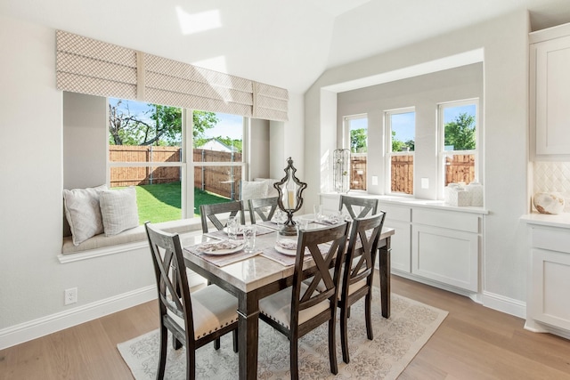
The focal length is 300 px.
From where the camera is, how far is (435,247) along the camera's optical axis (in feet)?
10.6

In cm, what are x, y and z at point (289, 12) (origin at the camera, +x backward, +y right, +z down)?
(-311, 4, -185)

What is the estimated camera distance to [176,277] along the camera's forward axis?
1.73m

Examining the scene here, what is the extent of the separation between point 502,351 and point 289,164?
2087 mm

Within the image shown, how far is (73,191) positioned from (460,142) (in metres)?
4.04

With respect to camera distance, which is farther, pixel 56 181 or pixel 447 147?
pixel 447 147

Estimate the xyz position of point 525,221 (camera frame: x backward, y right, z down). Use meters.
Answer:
(-2.43, 1.95, 0.25)

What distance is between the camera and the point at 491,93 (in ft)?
9.09

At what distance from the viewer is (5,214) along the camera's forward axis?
7.30 ft

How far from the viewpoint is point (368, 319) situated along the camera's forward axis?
2340 mm

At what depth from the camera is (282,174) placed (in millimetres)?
4430

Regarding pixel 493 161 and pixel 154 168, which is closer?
pixel 493 161

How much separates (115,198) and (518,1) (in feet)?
13.0

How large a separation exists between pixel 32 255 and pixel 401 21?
156 inches

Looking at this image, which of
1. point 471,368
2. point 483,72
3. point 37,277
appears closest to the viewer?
point 471,368

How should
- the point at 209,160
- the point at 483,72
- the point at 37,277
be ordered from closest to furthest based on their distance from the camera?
the point at 37,277
the point at 483,72
the point at 209,160

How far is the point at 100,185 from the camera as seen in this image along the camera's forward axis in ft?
9.78

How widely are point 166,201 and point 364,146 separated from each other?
2.82 meters

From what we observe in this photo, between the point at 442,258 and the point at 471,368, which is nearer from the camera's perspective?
the point at 471,368

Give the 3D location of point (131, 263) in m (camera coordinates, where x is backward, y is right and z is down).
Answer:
(-2.88, -1.47, 0.71)

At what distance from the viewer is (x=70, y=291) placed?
2518 mm

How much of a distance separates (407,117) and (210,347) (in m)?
3.47

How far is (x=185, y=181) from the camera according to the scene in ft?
11.9
